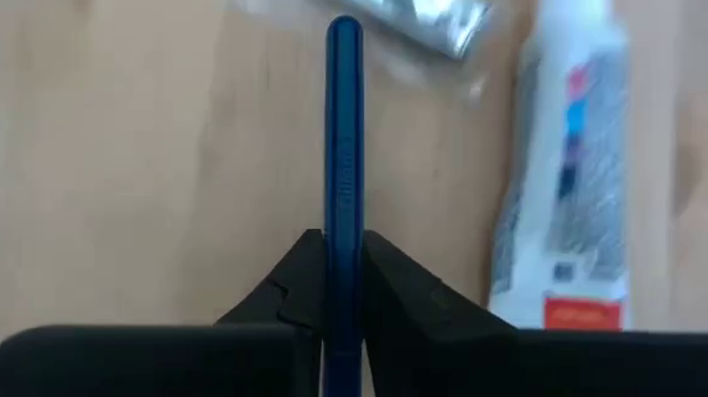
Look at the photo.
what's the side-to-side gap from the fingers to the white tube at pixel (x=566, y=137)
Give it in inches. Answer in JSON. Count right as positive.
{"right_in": 2.2}
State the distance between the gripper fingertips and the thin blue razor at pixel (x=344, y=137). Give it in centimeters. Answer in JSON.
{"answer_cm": 3.0}
